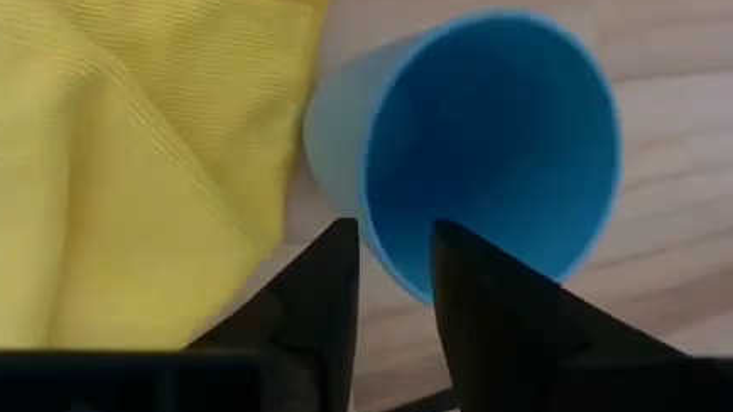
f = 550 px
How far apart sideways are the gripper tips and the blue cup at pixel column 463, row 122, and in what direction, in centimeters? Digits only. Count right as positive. 3.5
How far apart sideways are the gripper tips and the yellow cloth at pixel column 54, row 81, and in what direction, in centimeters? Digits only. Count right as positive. -10.4
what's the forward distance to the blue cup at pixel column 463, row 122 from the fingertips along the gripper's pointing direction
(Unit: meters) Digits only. 0.104
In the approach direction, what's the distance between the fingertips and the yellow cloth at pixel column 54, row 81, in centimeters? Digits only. 7.5
